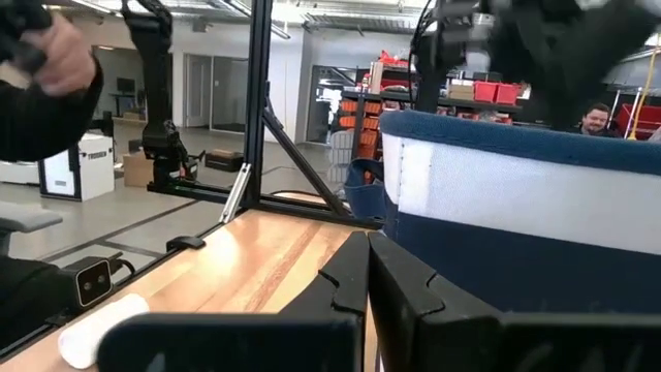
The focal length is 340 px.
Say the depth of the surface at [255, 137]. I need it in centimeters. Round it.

It's about 75 centimeters away.

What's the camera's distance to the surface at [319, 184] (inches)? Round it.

Maybe 30 inches.

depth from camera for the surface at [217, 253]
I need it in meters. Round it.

About 0.56 meters.

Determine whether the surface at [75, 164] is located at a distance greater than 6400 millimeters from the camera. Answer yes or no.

No.

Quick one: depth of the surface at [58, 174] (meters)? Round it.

It's roughly 2.85 meters from the lens.

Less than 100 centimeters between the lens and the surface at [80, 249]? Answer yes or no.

No.

